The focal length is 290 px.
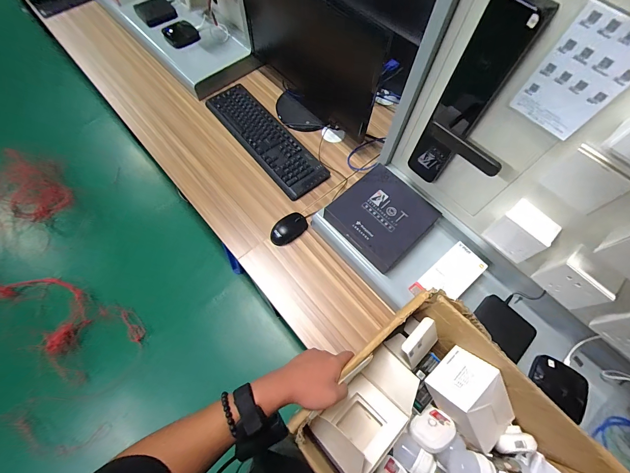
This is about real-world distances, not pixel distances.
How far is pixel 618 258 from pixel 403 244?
0.352m

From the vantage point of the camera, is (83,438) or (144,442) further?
(83,438)

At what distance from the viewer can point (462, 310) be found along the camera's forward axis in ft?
1.715

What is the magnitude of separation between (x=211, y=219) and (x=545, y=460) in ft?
2.898

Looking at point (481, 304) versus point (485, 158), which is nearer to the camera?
point (485, 158)

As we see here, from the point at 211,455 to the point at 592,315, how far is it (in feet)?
2.282

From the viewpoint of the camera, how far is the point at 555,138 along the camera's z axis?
0.454 m

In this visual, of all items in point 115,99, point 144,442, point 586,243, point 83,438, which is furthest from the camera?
point 83,438

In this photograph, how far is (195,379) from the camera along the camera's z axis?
1.498 metres

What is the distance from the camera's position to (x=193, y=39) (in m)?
1.032

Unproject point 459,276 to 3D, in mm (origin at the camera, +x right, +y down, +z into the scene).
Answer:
(317, 87, 641)

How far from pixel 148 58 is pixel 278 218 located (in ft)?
2.958

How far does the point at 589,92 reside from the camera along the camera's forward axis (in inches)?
15.32

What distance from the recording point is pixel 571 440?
42.8 centimetres

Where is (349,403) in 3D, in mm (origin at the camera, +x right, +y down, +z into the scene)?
(63, 306, 536)

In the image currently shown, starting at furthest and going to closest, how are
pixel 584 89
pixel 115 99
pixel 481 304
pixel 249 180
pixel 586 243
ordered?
pixel 115 99
pixel 249 180
pixel 481 304
pixel 586 243
pixel 584 89

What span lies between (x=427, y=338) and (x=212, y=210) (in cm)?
62.3

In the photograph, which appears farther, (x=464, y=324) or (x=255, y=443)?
(x=464, y=324)

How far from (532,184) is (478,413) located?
40.4 cm

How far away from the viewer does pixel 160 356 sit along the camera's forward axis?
1502 mm

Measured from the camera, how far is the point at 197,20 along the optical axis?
3.492 feet

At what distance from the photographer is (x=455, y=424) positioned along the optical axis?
529 millimetres

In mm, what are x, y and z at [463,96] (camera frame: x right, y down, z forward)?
(259, -244, 509)
